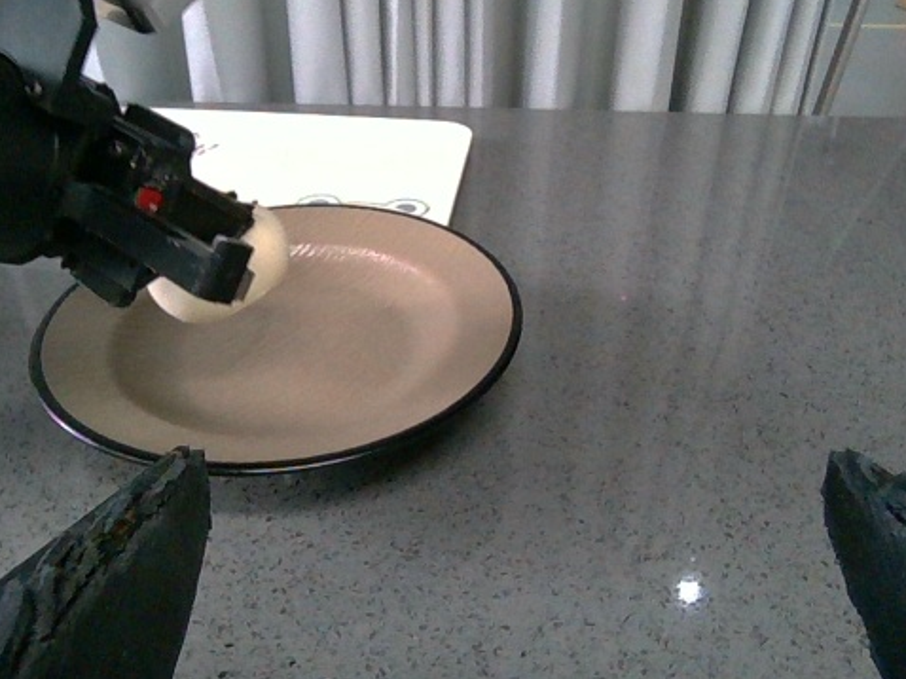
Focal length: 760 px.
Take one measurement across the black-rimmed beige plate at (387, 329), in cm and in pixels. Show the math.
Real span ≈ 20.6 cm
Edges: (71, 430), (497, 264)
Span in the image = sqrt((497 - 71)^2 + (430 - 264)^2) = 457 px
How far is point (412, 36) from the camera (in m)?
0.752
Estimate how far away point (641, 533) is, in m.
0.299
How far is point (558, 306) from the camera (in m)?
0.447
